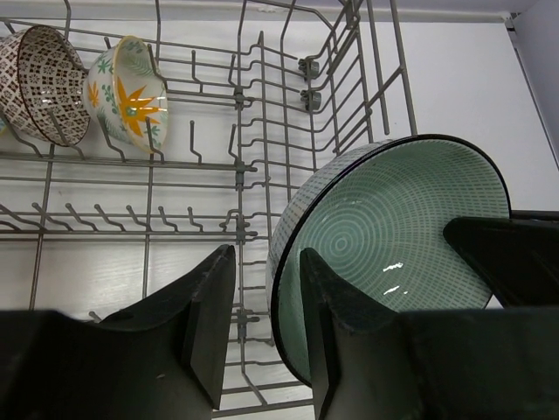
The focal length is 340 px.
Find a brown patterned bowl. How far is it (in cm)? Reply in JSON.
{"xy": [41, 82], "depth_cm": 33.1}
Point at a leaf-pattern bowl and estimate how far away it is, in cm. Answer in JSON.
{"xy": [133, 79], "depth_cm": 39.7}
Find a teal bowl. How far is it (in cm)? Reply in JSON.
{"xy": [373, 212], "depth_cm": 16.9}
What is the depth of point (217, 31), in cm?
49.1
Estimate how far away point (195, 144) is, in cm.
44.2
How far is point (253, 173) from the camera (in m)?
0.455
